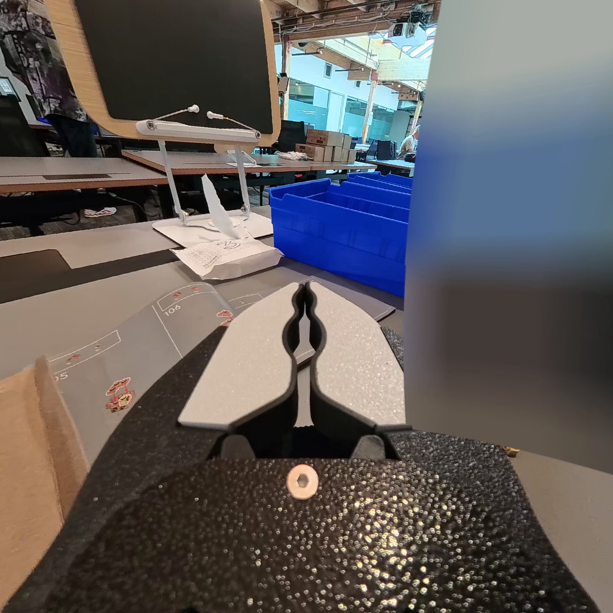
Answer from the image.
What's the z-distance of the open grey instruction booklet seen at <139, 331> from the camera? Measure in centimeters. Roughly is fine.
22 cm
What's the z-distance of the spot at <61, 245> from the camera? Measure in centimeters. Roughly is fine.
38 cm
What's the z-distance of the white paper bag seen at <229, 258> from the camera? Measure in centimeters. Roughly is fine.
34 cm
